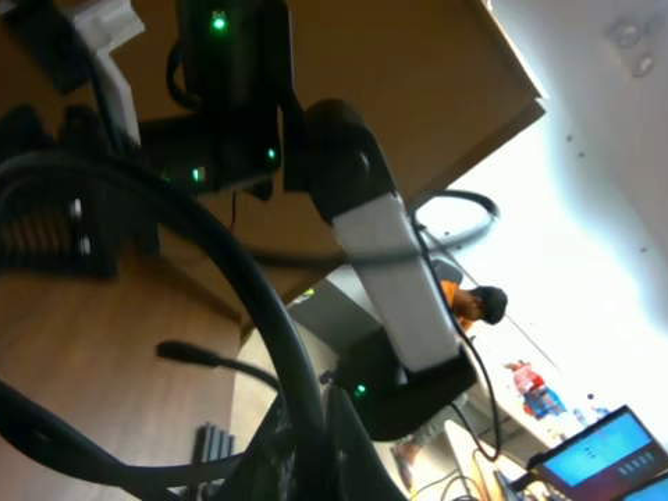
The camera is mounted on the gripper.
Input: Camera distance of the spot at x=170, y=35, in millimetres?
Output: Around 765 mm.
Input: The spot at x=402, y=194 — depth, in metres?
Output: Around 0.930 m.
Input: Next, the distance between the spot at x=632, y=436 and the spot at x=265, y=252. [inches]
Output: Around 54.6 in.
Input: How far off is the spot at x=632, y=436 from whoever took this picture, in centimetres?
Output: Around 150.4 cm.
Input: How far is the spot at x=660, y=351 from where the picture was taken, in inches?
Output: Around 138.5 in.
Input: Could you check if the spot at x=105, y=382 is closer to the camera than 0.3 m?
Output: No.
